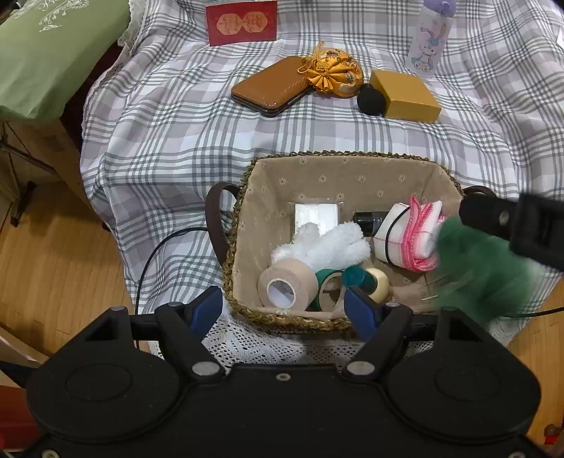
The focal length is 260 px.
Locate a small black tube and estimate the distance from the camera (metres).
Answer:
[370,218], 0.300 metres

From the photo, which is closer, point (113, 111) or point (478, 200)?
point (478, 200)

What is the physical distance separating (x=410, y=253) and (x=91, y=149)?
0.444 meters

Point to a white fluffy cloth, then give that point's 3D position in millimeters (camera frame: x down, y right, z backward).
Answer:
(324, 246), at (16, 39, -255)

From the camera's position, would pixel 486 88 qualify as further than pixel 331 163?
Yes

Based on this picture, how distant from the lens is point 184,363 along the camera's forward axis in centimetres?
6.0

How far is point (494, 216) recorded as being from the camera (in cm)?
8.1

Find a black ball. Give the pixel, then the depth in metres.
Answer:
(370,100), 0.299 metres

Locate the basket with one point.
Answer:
(243, 225)

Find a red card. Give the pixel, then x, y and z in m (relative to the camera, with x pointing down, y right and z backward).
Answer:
(241, 22), at (-0.397, -0.082, -0.382)

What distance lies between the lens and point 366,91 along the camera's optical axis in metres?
0.300

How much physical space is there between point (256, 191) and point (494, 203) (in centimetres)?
21.3

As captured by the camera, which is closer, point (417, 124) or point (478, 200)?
point (478, 200)

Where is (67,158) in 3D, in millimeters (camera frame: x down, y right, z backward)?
(-168, -511, -445)

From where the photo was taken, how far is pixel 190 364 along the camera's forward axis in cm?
6.0

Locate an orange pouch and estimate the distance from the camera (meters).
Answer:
(335,72), 0.306 meters

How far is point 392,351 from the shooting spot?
0.066 metres

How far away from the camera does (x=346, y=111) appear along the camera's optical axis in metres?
0.315

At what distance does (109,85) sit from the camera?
308 mm

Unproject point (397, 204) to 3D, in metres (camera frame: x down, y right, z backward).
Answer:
(-0.029, 0.130, -0.283)

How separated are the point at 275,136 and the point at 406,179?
0.161m

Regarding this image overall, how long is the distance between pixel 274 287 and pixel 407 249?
128mm

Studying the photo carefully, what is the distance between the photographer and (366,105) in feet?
0.995
